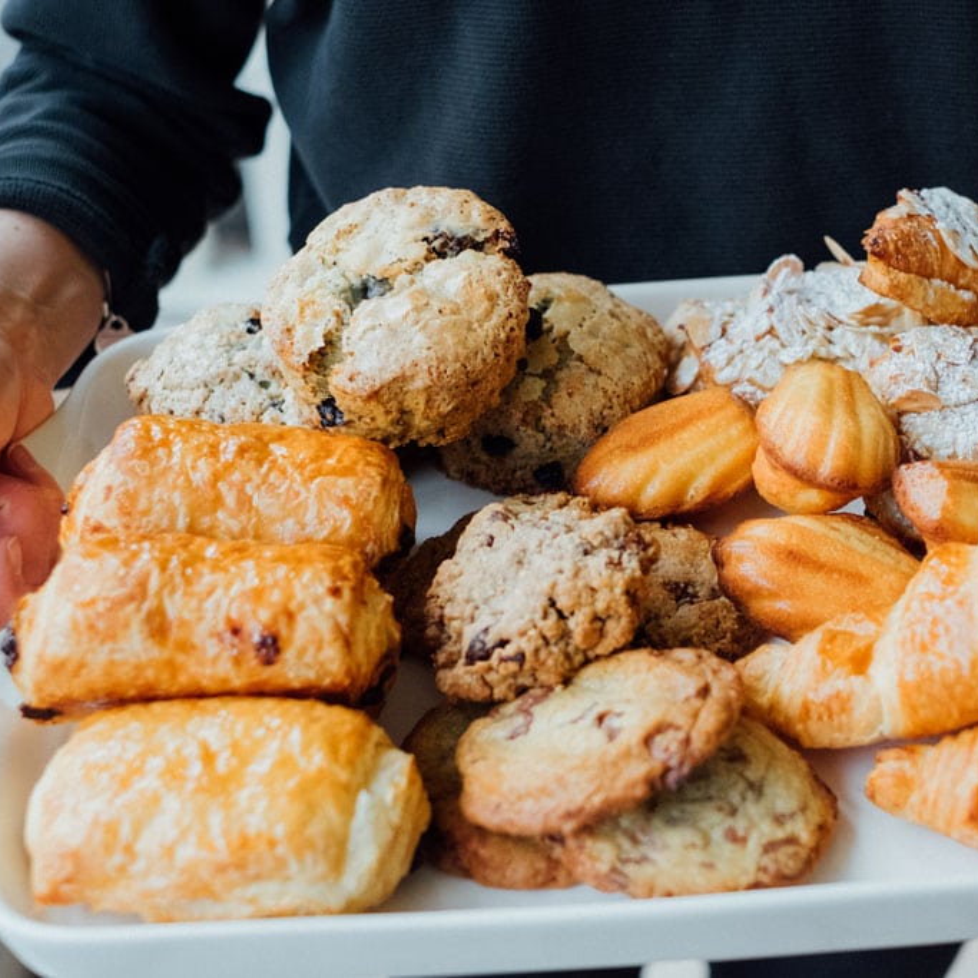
Looking at this picture, how long is the chocolate chip cookie at column 596, row 739?
[A] 44mm
[B] 26mm
[C] 73mm
-> [C] 73mm
What length does the glazed pastry roll at column 225, row 811 have?
[A] 50mm
[B] 94mm
-> [B] 94mm
Give me the range from the camera to the chocolate chip cookie at column 596, row 739.
[A] 41mm
[B] 196mm
[C] 89mm
[D] 428mm
-> [D] 428mm
